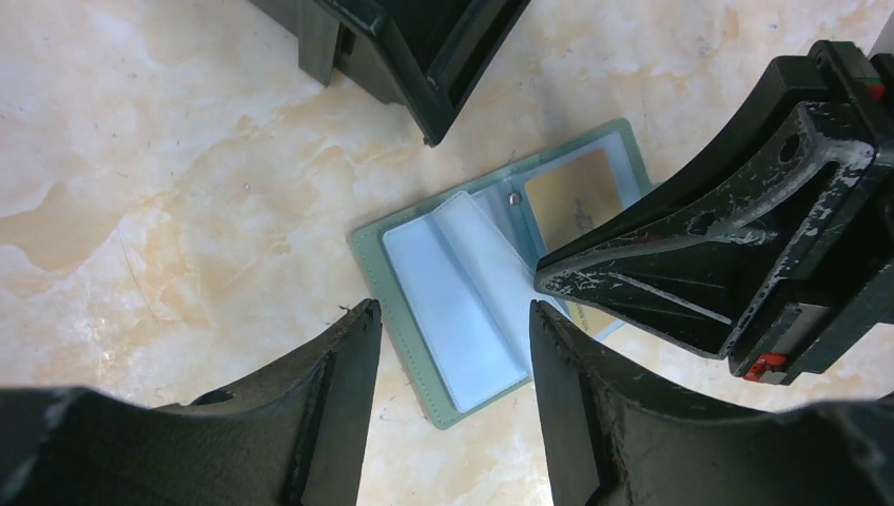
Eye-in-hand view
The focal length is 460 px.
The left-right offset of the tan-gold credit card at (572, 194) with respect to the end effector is 2.4 in to the right.
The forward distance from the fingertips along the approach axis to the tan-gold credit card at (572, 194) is 3.6 in.
